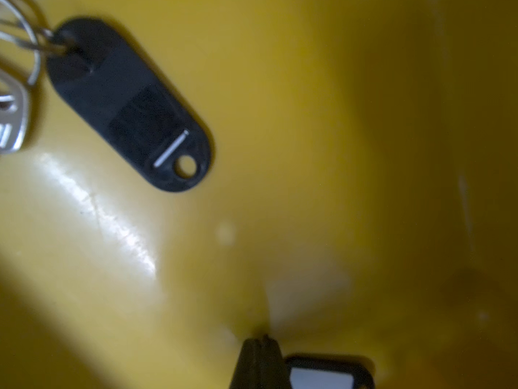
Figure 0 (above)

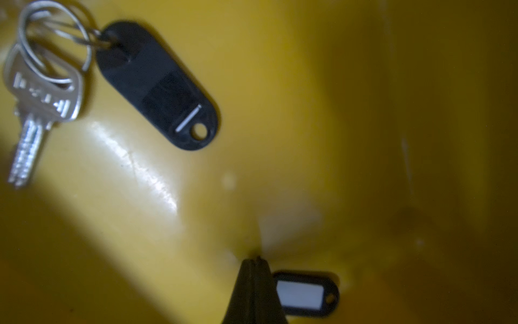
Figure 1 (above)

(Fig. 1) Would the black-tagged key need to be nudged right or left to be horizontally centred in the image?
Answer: Right.
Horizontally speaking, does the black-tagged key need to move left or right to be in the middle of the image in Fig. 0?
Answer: Right.
